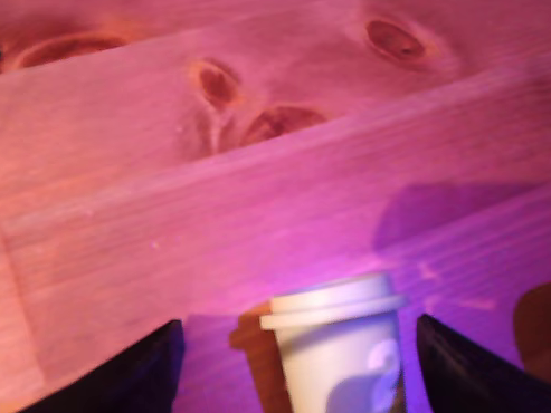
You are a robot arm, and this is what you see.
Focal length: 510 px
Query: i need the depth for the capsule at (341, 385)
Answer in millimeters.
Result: The depth is 107 mm.
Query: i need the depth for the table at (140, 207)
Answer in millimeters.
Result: The depth is 146 mm.
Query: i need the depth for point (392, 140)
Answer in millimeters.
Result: The depth is 169 mm.
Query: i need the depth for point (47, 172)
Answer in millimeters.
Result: The depth is 145 mm.
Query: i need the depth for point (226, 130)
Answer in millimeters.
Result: The depth is 160 mm.
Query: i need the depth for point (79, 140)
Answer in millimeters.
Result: The depth is 150 mm.
